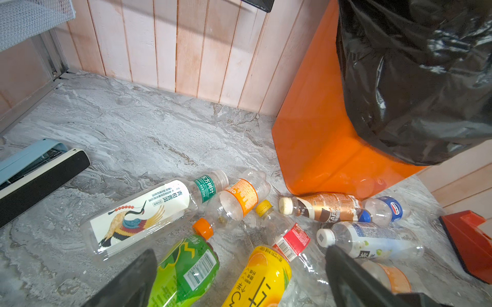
what is distance of the yellow-labelled bottle @ [260, 279] to the camera
Answer: about 21.9 cm
The yellow-labelled bottle @ [260, 279] — how much sideways and how much up or down to line up?
Answer: right by 2.7 cm / down by 13.9 cm
How far should I advance the hand so its fingertips are level with the crane-labelled bottle @ [143, 215]?
Answer: about 10.9 cm
What forward distance along the approach axis separates the fingertips from the bin @ [319, 138]?
Answer: about 23.3 cm
What is the lateral distance, with direction, from the gripper tips to the crane-labelled bottle @ [143, 215]?
Answer: left by 12.4 cm
Right or left: which way to slide the gripper toward the bin @ [319, 138]?
Answer: right
